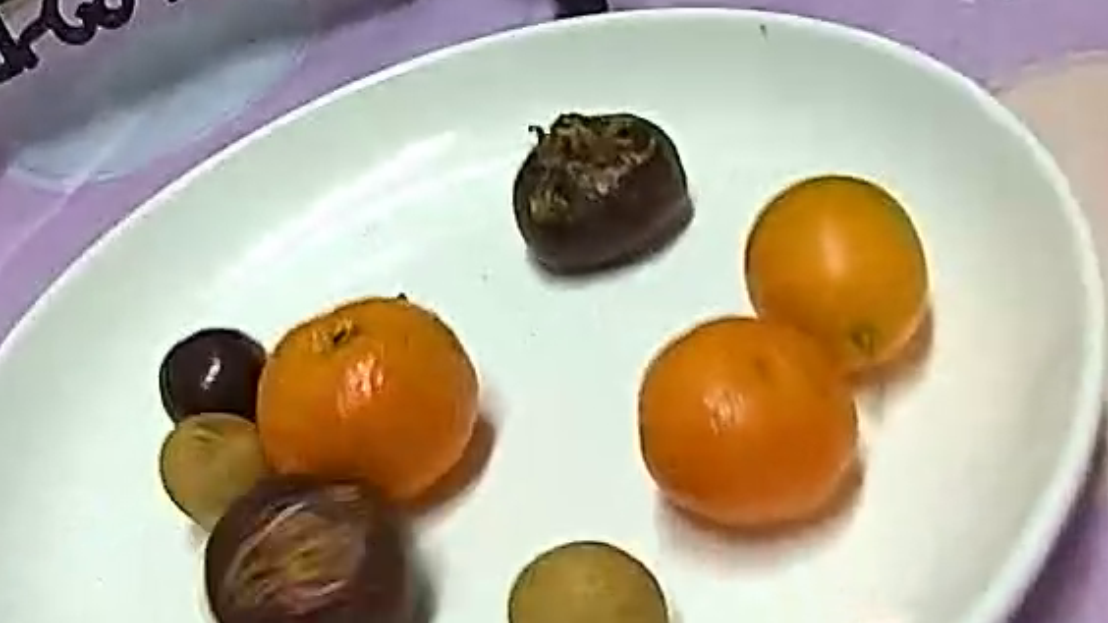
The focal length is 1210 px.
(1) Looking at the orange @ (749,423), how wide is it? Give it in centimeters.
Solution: The estimated width of the orange @ (749,423) is 3.8 cm.
